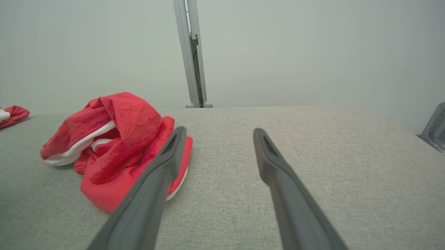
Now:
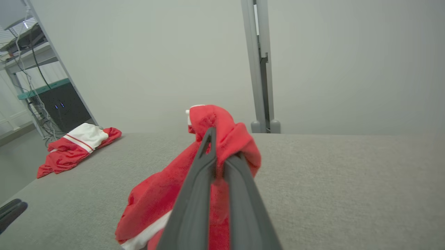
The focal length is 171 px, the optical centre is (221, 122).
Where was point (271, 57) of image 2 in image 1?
[200, 39]
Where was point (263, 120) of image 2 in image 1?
[196, 102]
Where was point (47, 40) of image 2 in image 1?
out of view
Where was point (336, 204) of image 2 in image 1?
[232, 149]
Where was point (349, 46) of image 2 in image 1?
[265, 35]
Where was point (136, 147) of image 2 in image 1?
[46, 124]
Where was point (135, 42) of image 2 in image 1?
[50, 12]
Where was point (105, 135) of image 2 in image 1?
[6, 114]
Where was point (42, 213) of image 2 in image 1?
out of view
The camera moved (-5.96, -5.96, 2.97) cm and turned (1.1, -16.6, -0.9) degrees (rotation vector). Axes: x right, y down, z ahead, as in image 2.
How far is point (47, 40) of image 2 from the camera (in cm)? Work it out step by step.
Same point in image 1: out of view, so can't triangulate
Depth ≈ 85.5 cm
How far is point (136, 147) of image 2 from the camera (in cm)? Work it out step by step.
Same point in image 1: (46, 124)
Lens distortion: too large to triangulate
Depth ≈ 47.5 cm
